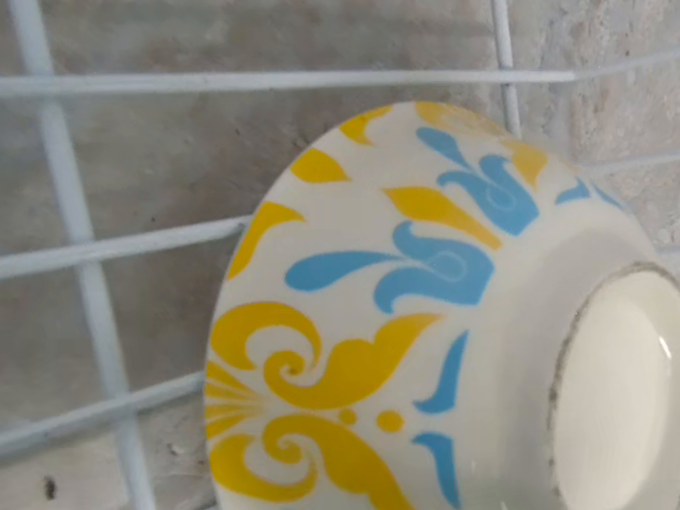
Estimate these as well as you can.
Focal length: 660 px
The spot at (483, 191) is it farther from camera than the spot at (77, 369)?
no
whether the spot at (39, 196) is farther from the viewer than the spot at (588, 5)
no
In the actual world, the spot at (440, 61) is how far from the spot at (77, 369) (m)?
0.121m
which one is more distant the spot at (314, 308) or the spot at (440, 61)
the spot at (440, 61)
